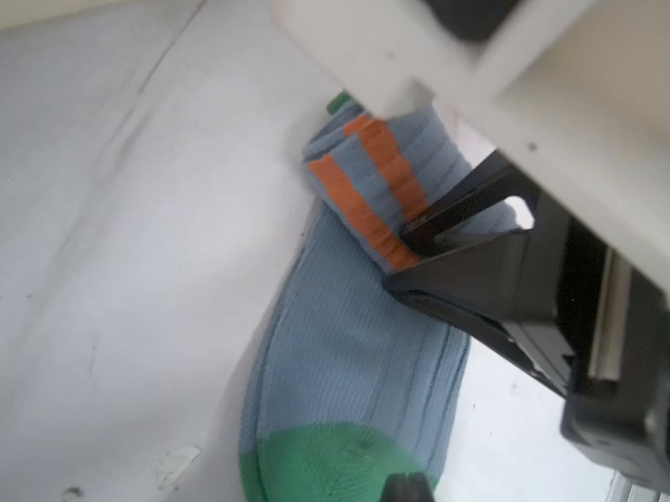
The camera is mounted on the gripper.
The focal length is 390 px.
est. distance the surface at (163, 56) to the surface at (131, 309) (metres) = 0.088
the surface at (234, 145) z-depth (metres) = 0.163
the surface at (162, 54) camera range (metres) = 0.162
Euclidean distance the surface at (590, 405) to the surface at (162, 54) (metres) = 0.173
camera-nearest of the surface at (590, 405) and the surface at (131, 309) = surface at (590, 405)
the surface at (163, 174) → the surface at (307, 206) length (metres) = 0.051
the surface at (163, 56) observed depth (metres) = 0.162
